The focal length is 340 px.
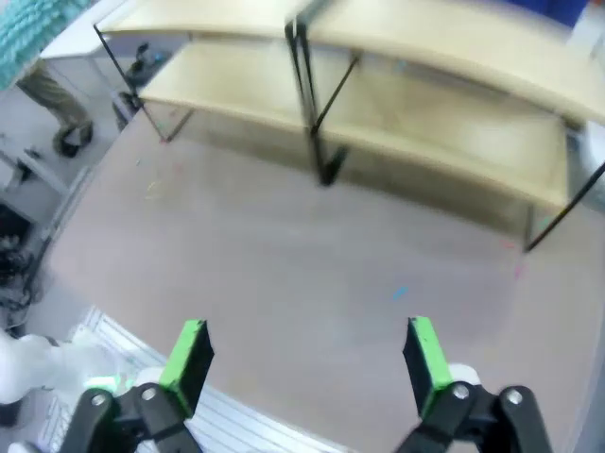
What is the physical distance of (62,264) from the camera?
682 mm

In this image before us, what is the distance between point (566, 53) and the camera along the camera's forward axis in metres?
0.301

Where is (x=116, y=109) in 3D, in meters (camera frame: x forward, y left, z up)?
(1.781, 1.135, 0.761)

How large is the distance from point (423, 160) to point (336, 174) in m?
0.225

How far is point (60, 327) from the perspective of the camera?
145.6 centimetres

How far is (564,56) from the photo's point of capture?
299 mm

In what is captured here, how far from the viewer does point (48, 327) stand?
4.807 feet

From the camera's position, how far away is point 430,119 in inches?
19.46

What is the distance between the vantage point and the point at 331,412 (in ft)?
1.591

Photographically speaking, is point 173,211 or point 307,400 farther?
point 173,211

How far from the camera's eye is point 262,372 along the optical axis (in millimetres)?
529

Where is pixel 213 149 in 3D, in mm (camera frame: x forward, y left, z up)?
(737, 201, 189)

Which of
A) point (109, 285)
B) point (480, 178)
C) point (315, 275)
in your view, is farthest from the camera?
point (109, 285)

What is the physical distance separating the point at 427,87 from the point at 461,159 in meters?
0.165

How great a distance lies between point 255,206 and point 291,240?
4.10 inches

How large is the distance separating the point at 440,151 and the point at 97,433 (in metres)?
0.502

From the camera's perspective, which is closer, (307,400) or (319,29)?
(319,29)

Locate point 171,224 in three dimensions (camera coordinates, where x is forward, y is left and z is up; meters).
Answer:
(0.672, 0.270, 0.020)

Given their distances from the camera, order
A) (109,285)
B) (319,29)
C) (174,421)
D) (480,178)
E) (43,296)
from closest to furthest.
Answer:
(174,421) → (319,29) → (480,178) → (109,285) → (43,296)

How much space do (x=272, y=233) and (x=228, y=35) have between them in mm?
356

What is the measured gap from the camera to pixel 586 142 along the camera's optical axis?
0.603m

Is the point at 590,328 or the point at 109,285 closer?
the point at 590,328

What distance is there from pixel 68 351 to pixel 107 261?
0.231 m
